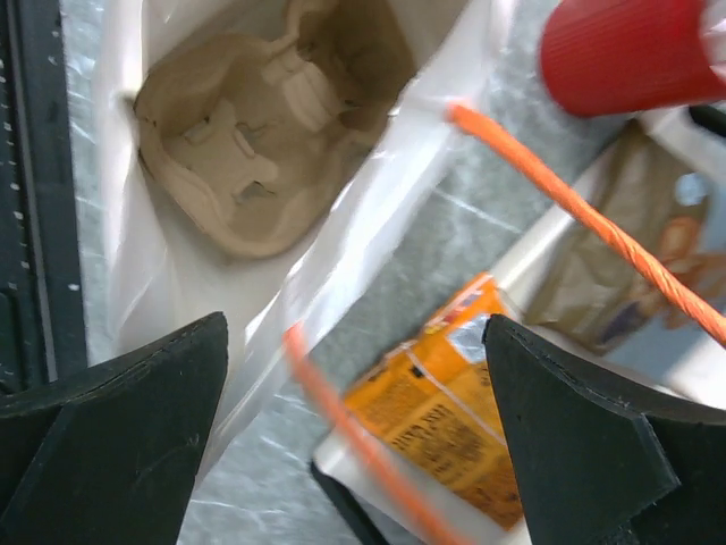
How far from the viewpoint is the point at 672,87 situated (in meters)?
0.293

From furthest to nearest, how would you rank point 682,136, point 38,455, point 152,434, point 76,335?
1. point 682,136
2. point 76,335
3. point 152,434
4. point 38,455

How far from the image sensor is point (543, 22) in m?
0.375

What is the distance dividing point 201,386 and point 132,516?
40 mm

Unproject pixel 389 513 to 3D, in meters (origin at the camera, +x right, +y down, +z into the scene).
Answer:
(0.018, 0.237, 0.432)

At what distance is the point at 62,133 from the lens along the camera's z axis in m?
0.321

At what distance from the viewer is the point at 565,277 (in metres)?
0.386

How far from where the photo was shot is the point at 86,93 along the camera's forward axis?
31.6 centimetres

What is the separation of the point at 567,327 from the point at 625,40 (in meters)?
0.226

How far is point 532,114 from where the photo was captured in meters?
0.393

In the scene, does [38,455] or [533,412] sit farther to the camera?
[533,412]

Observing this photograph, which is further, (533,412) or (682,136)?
(682,136)

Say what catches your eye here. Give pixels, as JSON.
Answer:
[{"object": "cardboard cup carrier", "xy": [255, 131]}]

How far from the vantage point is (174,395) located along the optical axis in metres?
0.110

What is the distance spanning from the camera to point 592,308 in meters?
0.383

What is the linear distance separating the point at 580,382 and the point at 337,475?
36.6 centimetres

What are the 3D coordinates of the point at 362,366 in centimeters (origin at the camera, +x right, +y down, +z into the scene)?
(-0.9, 9.0, 41.7)

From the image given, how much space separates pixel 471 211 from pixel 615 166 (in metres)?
0.126
